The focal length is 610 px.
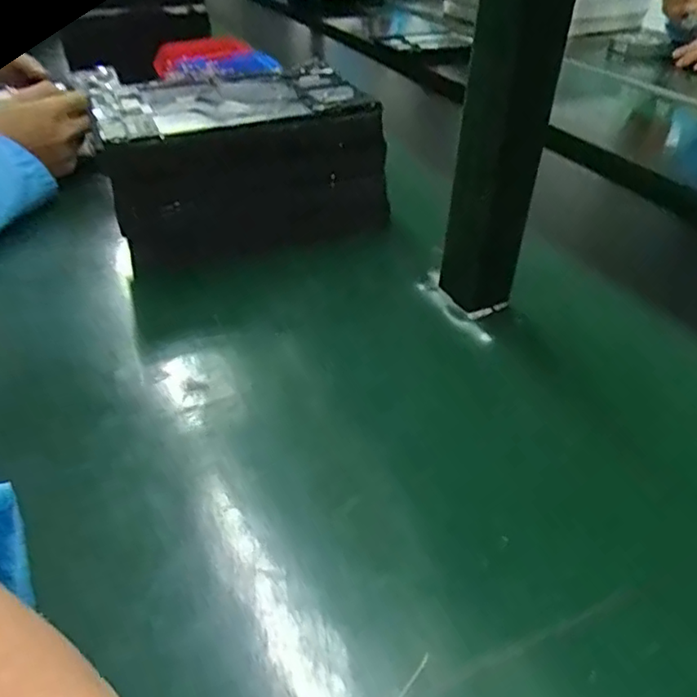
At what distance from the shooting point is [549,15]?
355 mm

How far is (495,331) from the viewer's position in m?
0.47

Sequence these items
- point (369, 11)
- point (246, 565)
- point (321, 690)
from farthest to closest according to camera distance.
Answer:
point (369, 11)
point (246, 565)
point (321, 690)

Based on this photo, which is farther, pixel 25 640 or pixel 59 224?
pixel 59 224

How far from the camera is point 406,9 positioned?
2.13 metres

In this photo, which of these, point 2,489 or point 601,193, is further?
point 601,193

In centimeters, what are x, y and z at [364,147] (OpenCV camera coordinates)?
(1.4, -18.3, 55.9)

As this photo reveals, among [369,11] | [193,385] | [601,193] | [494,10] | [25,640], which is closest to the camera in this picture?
[25,640]

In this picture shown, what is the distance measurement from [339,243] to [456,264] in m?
0.18

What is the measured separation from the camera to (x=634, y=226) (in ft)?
3.71

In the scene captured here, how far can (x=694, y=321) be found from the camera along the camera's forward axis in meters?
1.13

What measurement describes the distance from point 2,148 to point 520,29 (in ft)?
1.69

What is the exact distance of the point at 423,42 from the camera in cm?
138.7

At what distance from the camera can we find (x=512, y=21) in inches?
14.17

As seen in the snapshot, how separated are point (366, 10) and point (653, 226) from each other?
1.34 metres

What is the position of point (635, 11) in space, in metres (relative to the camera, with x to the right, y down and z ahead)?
(0.663, -0.778, 1.420)

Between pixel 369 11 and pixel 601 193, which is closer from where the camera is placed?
pixel 601 193

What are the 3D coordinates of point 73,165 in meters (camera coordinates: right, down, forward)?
(-0.330, -0.220, 0.740)

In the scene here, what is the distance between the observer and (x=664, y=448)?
49.7cm

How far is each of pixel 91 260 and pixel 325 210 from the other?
0.731 ft

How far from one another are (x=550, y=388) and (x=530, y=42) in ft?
0.82

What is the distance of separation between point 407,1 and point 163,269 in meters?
1.89

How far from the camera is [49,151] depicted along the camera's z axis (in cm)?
71.7
